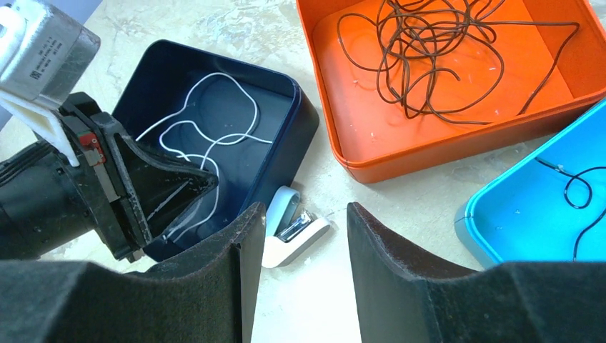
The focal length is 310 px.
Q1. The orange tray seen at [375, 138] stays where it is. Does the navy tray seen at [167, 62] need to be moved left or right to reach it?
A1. right

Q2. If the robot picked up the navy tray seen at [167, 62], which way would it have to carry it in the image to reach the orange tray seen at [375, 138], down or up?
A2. down

